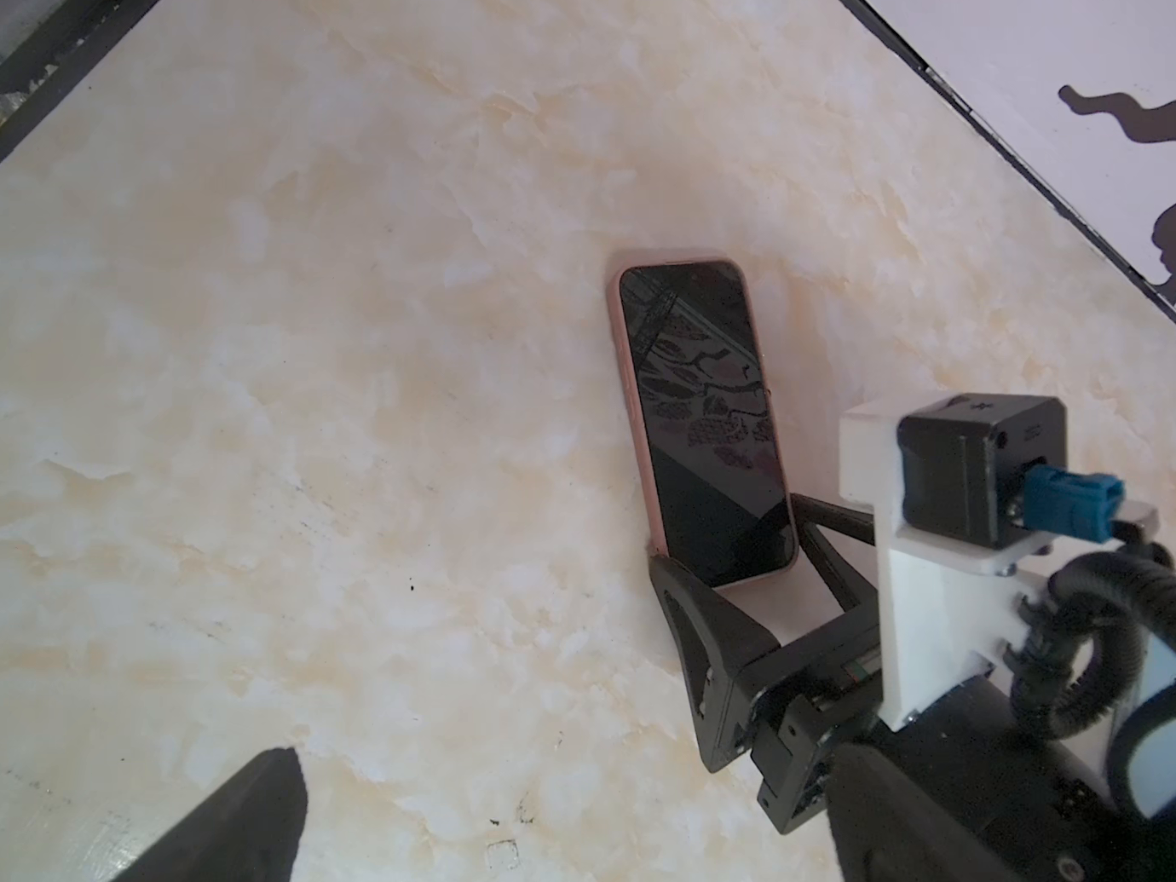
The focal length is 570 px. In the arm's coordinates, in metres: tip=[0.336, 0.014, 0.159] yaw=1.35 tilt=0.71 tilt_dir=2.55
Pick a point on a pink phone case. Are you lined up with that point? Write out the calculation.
Pink phone case: at (636, 257)
Going straight down, the gripper lands at: (452, 660)
Error right in the image ≈ 0.085 m
Error up in the image ≈ 0.179 m
Image right, in the arm's axes = (cos(yaw), sin(yaw)) = (cos(1.35), sin(1.35)) = (0.219, 0.976)
Image up, in the arm's axes = (-sin(yaw), cos(yaw)) = (-0.976, 0.219)
Move = error right × image right + error up × image up = 0.085 × (0.219, 0.976) + 0.179 × (-0.976, 0.219) = (-0.156, 0.122) m
Goal = tip + move = (0.336, 0.014) + (-0.156, 0.122) = (0.180, 0.136) m
Distance to move = √((-0.156)² + 0.122²) = 0.198 m
Lined up (within 0.02 m)? 0.198 ≥ 0.02, so no
